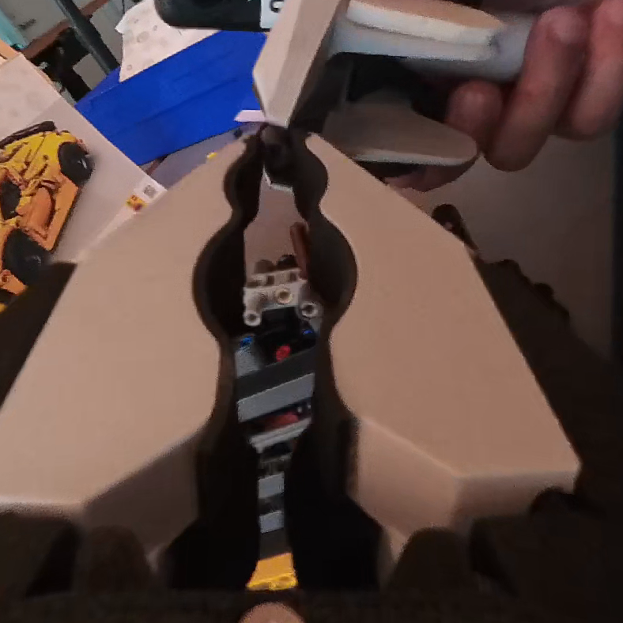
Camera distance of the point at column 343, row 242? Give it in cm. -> ~10.0 centimetres
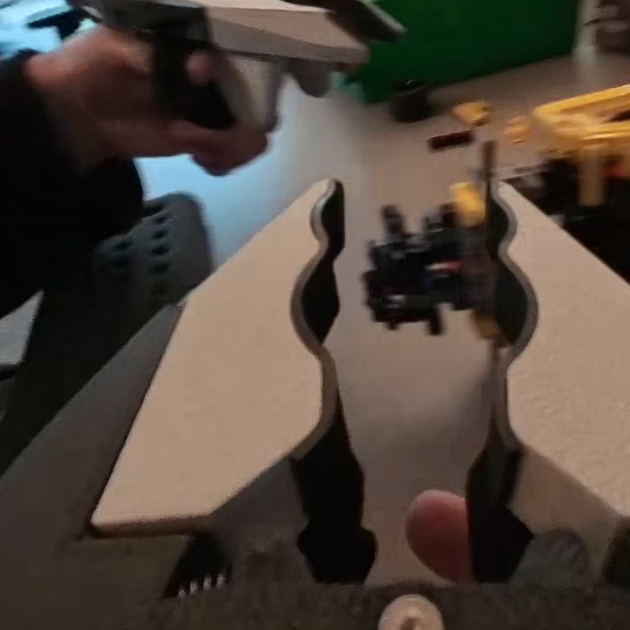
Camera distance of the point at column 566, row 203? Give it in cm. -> ~19.4 centimetres
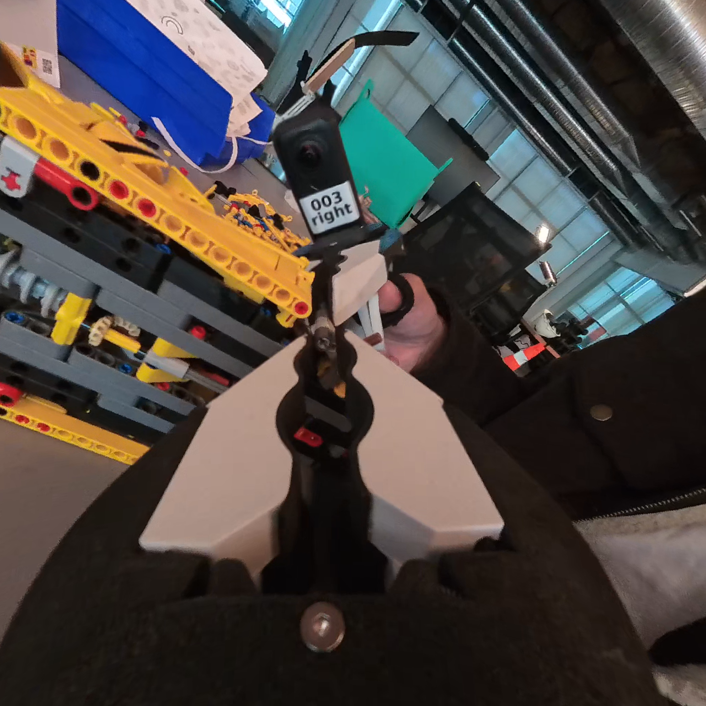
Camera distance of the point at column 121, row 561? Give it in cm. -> ~5.7 centimetres
